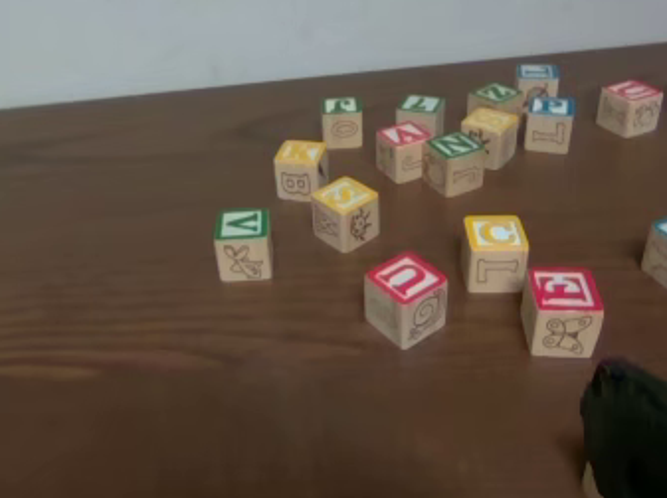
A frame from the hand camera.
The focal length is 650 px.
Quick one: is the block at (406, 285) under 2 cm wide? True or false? False.
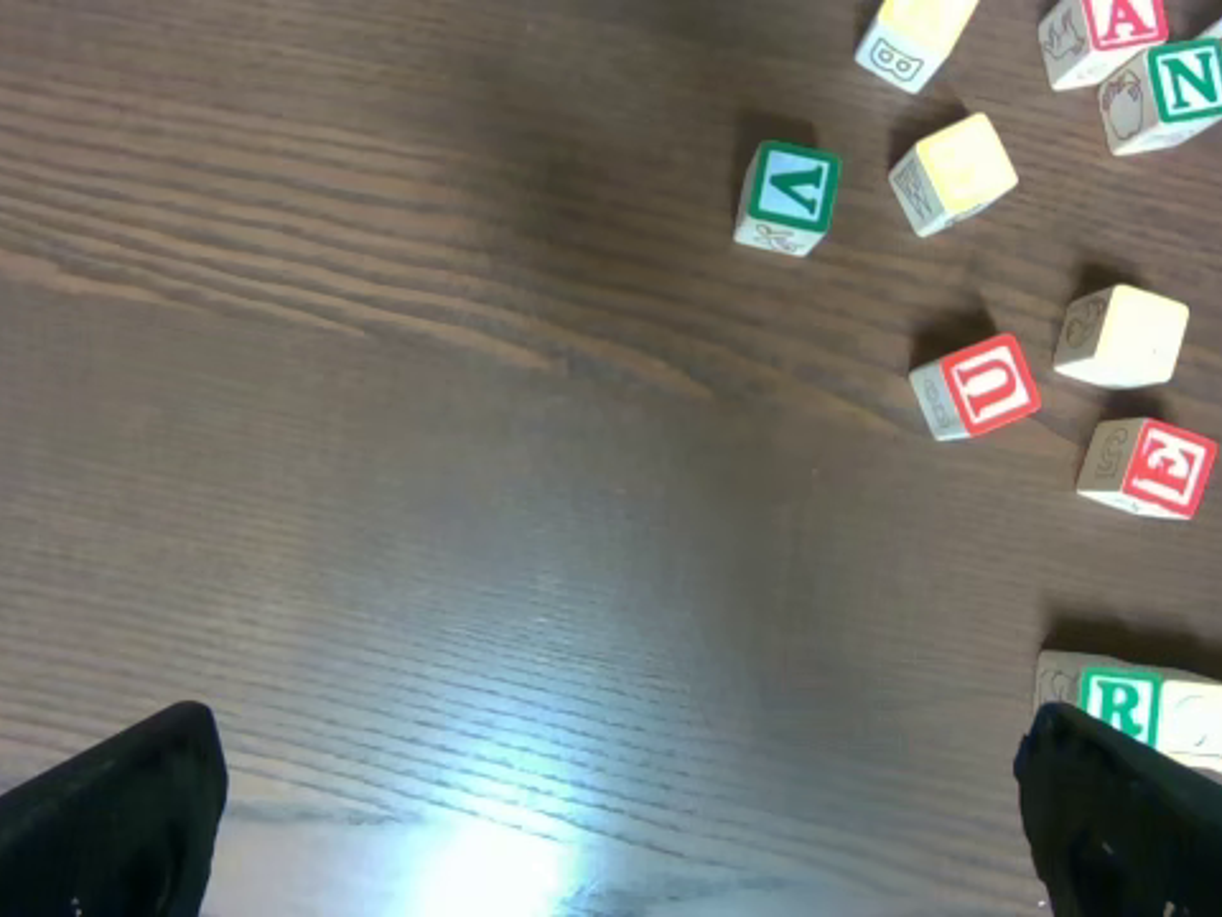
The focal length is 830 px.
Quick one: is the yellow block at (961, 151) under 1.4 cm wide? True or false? False.
